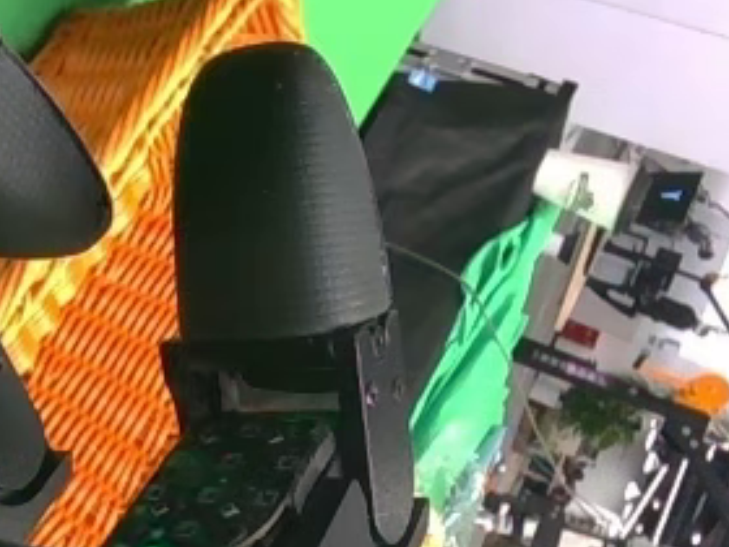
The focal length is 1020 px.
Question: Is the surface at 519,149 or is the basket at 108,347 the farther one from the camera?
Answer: the surface at 519,149

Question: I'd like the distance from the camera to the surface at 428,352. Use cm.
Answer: 109.9 centimetres

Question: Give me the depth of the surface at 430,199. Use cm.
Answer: 122.1 centimetres

